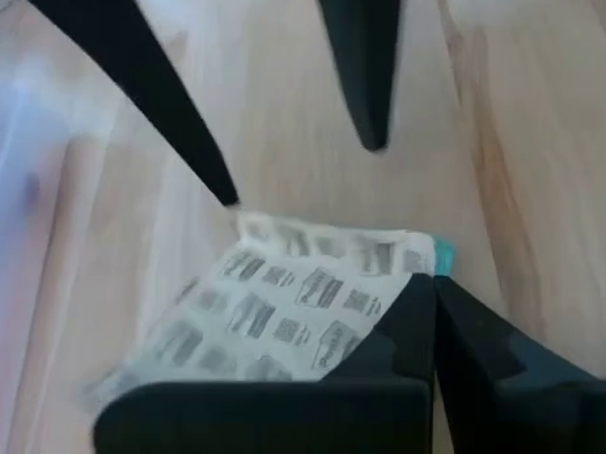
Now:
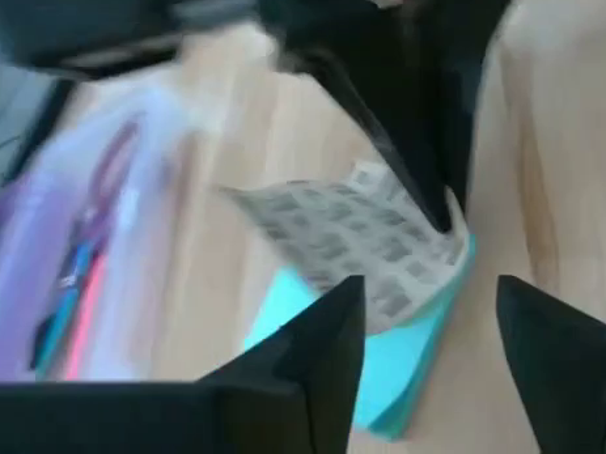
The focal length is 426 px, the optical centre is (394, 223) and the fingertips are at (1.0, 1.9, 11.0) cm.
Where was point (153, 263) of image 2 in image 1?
[15, 311]
